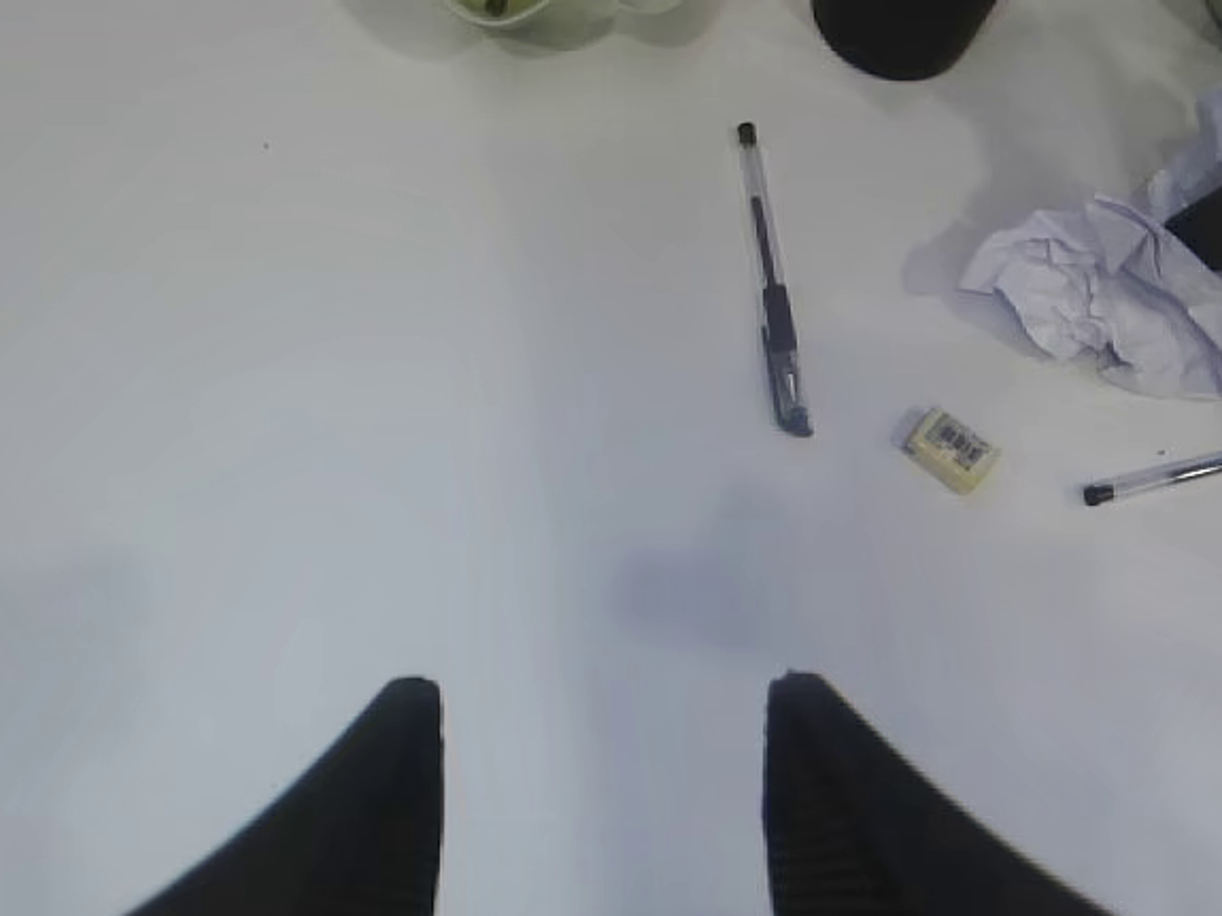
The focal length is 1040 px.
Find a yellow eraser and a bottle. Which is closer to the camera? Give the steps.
Yellow eraser: pixel (946, 447), depth: about 42.2 cm
Bottle: pixel (904, 41), depth: about 47.5 cm
Compare the depths: 42.2 < 47.5
Closer to the camera: yellow eraser
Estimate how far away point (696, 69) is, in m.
0.48
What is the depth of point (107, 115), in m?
0.44
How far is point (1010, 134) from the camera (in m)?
0.49
